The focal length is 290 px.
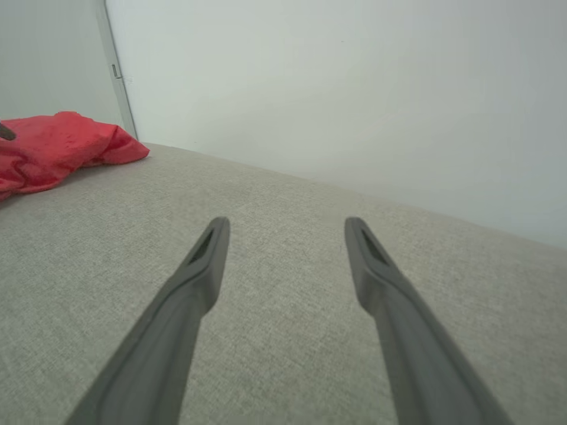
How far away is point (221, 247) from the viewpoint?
0.099 meters

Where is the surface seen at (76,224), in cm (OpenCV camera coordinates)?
(-18.7, 1.1, 25.6)

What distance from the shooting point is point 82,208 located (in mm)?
284

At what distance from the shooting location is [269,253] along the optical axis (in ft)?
0.717

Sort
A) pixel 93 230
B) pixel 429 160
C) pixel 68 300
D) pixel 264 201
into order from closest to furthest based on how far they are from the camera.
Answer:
pixel 68 300 → pixel 93 230 → pixel 264 201 → pixel 429 160

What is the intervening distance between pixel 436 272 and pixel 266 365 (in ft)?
0.447

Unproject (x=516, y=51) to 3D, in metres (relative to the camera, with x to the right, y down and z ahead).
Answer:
(0.292, -0.202, 0.343)

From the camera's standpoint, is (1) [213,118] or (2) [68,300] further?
(1) [213,118]

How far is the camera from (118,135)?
15.08 inches

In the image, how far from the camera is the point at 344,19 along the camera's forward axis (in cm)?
43.9

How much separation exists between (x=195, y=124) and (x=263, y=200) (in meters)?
0.521

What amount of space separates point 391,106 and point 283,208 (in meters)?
0.290

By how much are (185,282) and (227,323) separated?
92mm

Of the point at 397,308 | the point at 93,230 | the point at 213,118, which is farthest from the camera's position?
the point at 213,118

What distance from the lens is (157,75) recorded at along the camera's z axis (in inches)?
28.96

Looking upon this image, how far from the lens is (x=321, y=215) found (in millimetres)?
273

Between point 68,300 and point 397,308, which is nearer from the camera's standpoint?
point 397,308

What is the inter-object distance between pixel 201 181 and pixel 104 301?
0.634 feet

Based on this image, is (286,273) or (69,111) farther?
(69,111)

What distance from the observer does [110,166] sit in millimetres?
391

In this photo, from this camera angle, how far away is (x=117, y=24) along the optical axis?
2.419 ft

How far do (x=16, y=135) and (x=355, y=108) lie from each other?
0.466 meters

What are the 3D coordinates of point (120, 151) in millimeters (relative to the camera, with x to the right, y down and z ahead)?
(-223, -83, 389)
